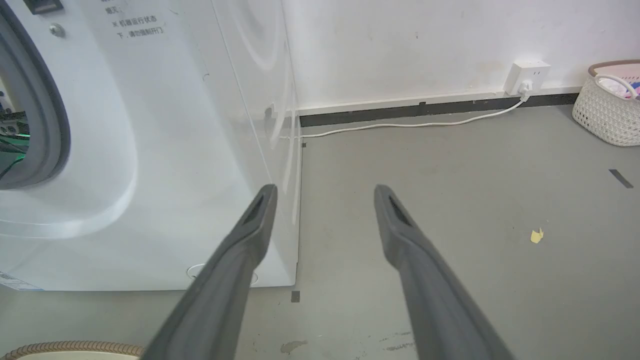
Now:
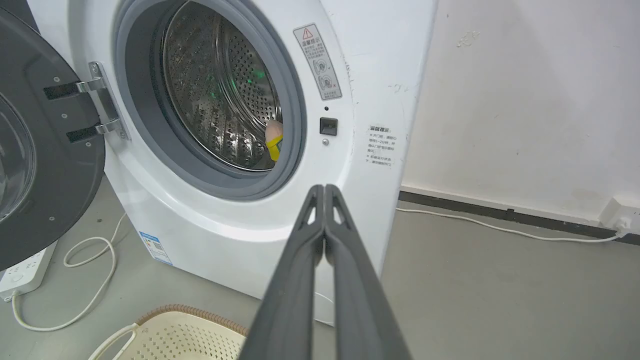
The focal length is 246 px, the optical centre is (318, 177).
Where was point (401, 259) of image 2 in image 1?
[323, 187]
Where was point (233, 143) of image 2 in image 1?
hidden
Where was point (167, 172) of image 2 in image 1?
out of view
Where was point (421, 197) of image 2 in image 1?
[335, 116]
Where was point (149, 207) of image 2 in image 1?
out of view
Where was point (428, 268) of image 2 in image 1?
[353, 187]
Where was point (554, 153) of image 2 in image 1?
[452, 25]
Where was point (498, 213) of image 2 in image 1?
[411, 110]
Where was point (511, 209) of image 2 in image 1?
[422, 102]
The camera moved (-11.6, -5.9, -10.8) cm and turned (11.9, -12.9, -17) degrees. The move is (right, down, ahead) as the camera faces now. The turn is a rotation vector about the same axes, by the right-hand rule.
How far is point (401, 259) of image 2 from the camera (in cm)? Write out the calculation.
Match in image 1: (323, 187)
Lens distortion: small
Corrected for the turn = (323, 187) rotated by (-11.9, 12.9, 17) degrees = (369, 250)
Shift in x = 369 − 401 = -32 px
Pixels from centre = 369 − 318 = 51 px
Depth = (focal length × move right − pixels from centre × move ahead) / shift = (246 × (-11.6) − 51 × (-10.8)) / (-32) = (-2853.6 − (-550.8)) / (-32) = -2302.8 / (-32) = 72.0 cm
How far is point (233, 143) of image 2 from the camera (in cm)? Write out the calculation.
Match in image 1: hidden, so can't triangulate
Depth by eye ≈ 67.1 cm
